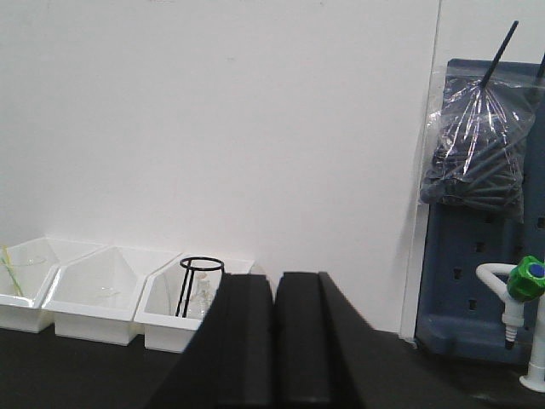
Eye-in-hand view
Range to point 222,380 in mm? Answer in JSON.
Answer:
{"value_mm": 73}
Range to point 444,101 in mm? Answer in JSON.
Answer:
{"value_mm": 809}
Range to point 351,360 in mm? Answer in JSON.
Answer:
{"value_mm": 76}
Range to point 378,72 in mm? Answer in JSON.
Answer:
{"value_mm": 845}
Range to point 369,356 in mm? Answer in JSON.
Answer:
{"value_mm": 78}
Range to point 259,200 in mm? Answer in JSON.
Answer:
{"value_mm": 887}
